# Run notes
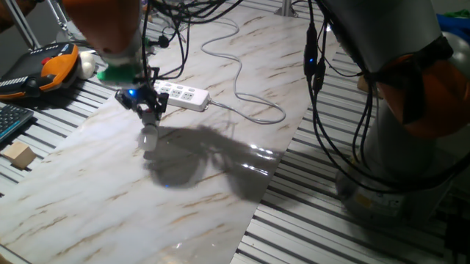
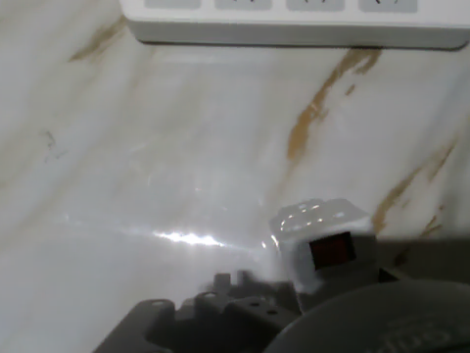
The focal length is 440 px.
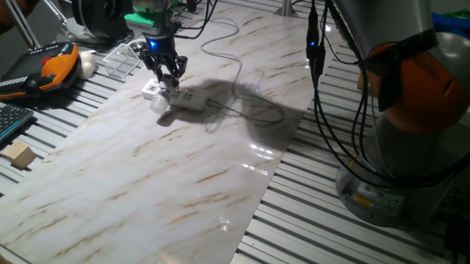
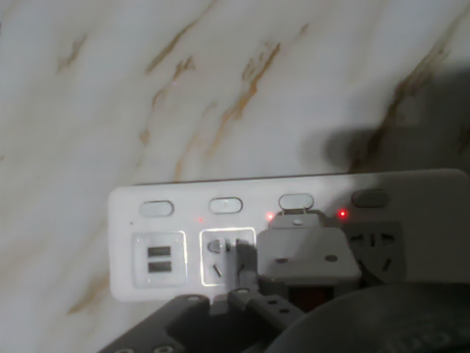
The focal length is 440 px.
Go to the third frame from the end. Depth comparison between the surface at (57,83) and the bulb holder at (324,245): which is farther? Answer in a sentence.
As for the surface at (57,83) and the bulb holder at (324,245), the farther away is the surface at (57,83).

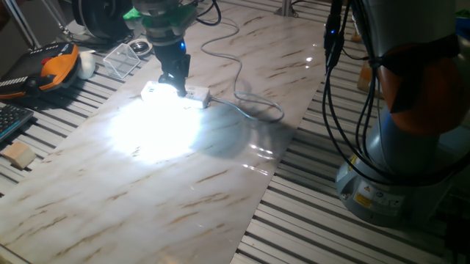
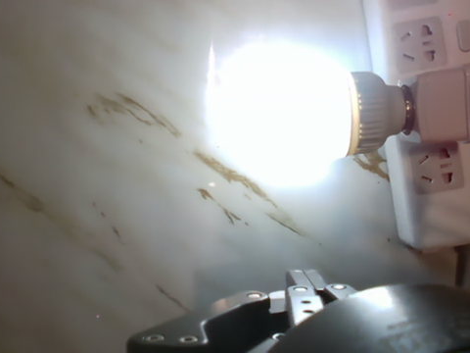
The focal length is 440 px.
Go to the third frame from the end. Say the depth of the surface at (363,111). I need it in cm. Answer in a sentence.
The distance from the camera to the surface at (363,111) comes out to 29 centimetres.

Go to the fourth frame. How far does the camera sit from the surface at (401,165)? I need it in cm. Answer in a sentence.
The photo places the surface at (401,165) at a depth of 29 centimetres.

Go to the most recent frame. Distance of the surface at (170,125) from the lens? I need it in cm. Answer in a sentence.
Seen from the camera, the surface at (170,125) lies at a depth of 34 centimetres.

